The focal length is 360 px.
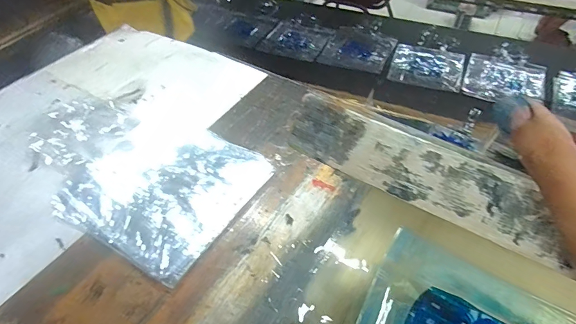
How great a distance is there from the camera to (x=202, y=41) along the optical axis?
60.94 inches

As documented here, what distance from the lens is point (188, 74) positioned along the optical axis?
32.49 inches

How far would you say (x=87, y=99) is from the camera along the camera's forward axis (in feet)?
2.404

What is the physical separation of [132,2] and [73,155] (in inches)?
24.19

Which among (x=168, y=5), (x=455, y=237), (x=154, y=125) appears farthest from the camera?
(x=168, y=5)

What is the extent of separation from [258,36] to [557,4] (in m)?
1.070

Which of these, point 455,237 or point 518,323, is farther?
point 455,237

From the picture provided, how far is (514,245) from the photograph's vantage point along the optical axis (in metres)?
0.181

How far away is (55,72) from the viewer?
827 mm

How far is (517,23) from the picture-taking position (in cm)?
237.3

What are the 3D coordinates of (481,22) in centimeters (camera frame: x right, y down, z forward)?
(129.7, -93.8, 244.2)

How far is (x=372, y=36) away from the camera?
151.6cm

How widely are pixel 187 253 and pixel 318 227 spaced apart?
0.637ft

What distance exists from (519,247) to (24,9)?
1.558 meters

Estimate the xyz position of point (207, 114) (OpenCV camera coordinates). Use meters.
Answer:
(-0.160, -0.095, 0.728)

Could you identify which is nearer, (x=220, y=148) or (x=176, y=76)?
(x=220, y=148)

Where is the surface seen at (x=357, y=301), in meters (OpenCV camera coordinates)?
(0.089, 0.178, 0.467)

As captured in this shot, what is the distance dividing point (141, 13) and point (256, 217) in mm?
847

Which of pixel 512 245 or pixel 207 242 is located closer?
pixel 512 245

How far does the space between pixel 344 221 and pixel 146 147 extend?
0.379 m

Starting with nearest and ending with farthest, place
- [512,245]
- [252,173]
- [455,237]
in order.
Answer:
[512,245], [455,237], [252,173]

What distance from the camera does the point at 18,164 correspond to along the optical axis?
2.121ft

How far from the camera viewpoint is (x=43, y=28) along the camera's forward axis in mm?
1298
